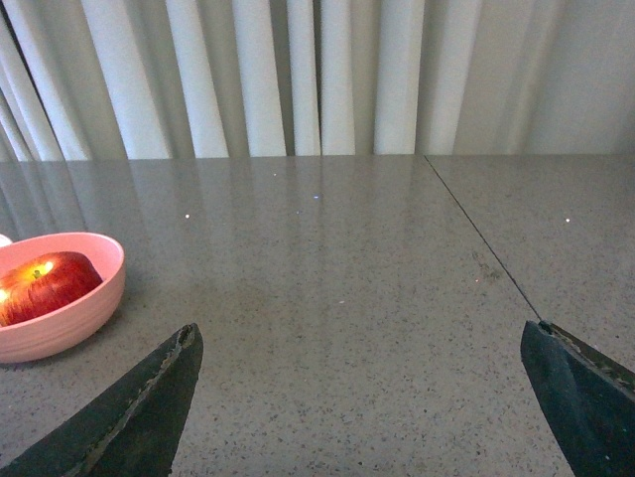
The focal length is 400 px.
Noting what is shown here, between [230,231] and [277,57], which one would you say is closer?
[230,231]

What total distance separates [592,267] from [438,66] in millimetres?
420

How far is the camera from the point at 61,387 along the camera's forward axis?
0.925 feet

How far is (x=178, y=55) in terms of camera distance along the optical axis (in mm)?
650

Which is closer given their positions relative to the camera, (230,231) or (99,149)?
(230,231)

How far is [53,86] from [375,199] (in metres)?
0.583

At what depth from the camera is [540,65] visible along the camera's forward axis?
26.59 inches

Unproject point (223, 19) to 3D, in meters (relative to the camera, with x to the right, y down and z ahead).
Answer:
(-0.152, -0.361, 0.632)

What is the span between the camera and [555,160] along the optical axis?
2.210ft

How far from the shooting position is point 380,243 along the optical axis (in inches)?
17.59

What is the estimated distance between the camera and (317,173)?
0.640 m

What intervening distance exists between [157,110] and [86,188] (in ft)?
0.621

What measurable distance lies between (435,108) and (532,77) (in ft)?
0.578

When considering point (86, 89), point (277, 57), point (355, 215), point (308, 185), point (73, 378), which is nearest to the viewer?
point (73, 378)

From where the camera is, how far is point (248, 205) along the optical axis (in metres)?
0.546

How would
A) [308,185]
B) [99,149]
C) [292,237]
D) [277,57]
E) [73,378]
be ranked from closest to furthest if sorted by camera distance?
1. [73,378]
2. [292,237]
3. [308,185]
4. [277,57]
5. [99,149]

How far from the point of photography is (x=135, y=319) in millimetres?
344

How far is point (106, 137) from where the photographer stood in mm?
742

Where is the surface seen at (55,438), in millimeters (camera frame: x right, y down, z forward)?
(-42, 31, 63)

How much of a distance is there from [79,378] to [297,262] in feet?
0.708

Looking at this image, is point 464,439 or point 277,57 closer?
point 464,439

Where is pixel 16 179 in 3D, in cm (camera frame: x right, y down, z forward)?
(-49.9, -10.6, 64.8)

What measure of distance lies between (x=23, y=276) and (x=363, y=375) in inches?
10.55
